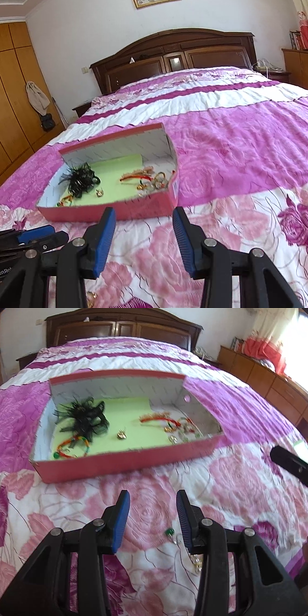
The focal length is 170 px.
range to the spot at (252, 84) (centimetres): 83.2
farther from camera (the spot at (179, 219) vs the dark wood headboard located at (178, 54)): dark wood headboard located at (178, 54)
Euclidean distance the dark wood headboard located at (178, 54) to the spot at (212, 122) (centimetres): 158.0
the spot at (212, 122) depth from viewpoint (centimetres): 45.0
